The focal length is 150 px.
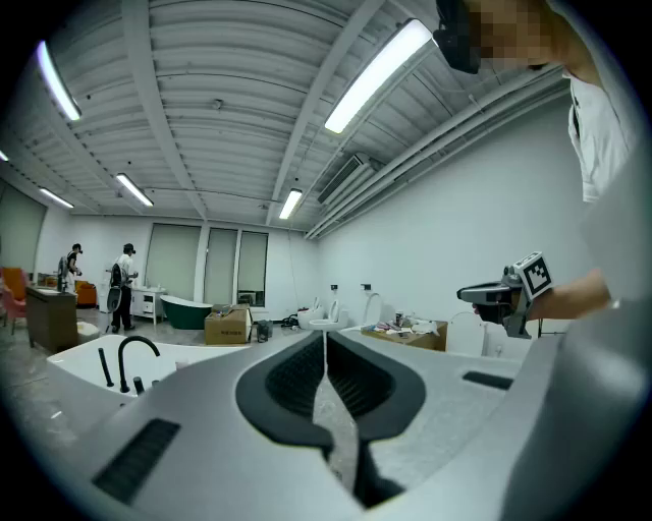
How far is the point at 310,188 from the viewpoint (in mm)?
2495

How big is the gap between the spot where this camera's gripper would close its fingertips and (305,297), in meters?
4.635

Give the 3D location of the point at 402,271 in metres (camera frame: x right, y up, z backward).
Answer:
(1.134, -0.199, -2.070)

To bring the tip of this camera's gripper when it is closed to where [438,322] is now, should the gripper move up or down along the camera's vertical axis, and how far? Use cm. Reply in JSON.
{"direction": "down", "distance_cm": 68.0}

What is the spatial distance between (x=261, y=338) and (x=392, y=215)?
3280mm

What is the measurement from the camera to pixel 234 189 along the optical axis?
272.6cm

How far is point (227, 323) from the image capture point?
2.336m

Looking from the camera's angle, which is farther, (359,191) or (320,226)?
(320,226)

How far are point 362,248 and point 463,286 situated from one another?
1.879 meters

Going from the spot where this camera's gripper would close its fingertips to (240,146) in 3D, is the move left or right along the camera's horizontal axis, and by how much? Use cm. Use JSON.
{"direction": "left", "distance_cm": 115.7}

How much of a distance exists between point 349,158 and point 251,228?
341.0 centimetres

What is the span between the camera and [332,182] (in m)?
2.408

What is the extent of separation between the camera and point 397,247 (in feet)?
7.162

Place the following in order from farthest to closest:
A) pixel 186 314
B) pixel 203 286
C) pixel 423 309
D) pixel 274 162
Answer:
pixel 203 286
pixel 186 314
pixel 274 162
pixel 423 309

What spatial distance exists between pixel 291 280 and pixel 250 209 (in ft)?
7.554

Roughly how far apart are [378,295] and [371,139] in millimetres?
2205

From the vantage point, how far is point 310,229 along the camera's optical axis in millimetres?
4671

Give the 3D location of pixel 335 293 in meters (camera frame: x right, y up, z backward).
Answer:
(0.286, -0.900, -3.746)

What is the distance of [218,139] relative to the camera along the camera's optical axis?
1.516m

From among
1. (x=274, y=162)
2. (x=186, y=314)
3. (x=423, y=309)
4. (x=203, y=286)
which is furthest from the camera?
(x=203, y=286)

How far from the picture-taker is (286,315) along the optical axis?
167.40 inches

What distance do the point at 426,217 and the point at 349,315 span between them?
2355mm

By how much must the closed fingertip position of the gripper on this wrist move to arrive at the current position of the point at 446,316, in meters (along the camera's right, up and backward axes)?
(1.382, -0.625, -1.301)

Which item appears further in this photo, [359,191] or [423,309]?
[359,191]

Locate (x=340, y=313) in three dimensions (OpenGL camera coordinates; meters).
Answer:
(0.319, -1.088, -2.838)

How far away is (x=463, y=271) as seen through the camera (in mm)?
1312

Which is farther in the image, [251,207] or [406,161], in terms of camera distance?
[251,207]
